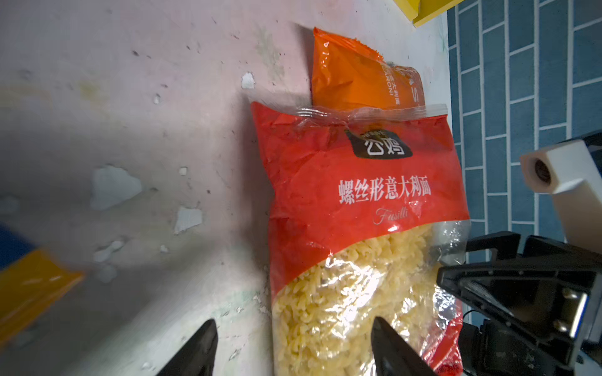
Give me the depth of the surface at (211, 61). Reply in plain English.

The surface at (211, 61) sits about 5.1 inches away.

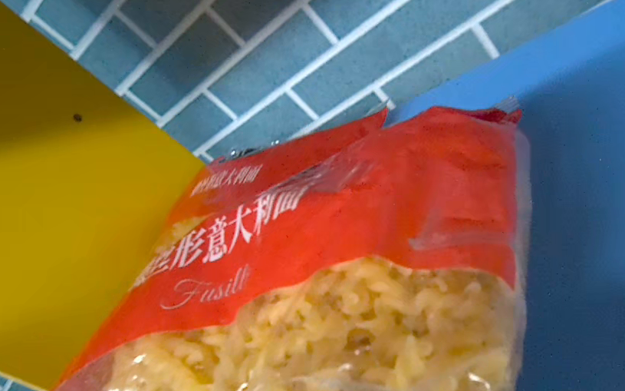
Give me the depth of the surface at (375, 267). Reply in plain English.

The surface at (375, 267) sits about 4.7 inches away.

